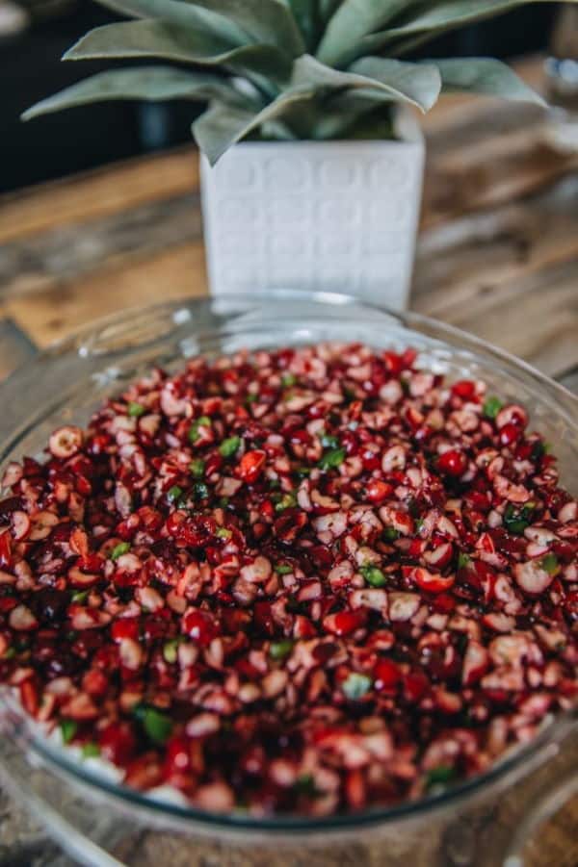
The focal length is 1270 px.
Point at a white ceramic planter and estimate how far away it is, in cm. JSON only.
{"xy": [315, 216], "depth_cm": 68.1}
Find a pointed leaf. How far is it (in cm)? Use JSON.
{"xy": [179, 48], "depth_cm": 61.7}
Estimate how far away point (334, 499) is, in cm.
58.2
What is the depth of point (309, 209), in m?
0.68
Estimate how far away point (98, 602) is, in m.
0.54
